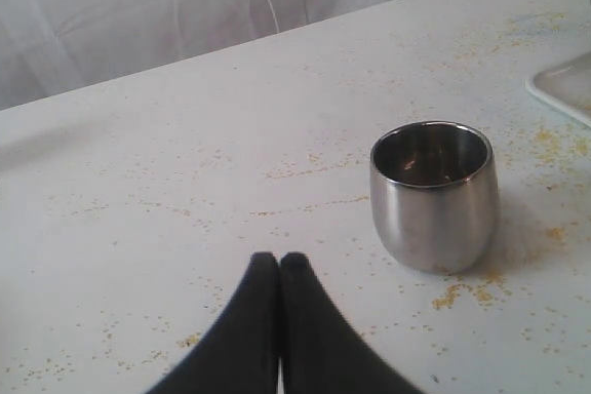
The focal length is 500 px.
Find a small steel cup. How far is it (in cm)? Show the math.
Position in the image: (433, 172)
Edge pixels: (431, 121), (439, 272)
Span in the image = √((439 - 431)² + (272 - 121)²) = 151 px
Physical span ≈ 9.1 cm
Depth = focal length × physical span / span in the image = 500 × 9.1 / 151 = 30.1 cm
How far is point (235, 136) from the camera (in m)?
0.503
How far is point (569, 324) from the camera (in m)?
0.269
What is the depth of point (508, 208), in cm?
34.4
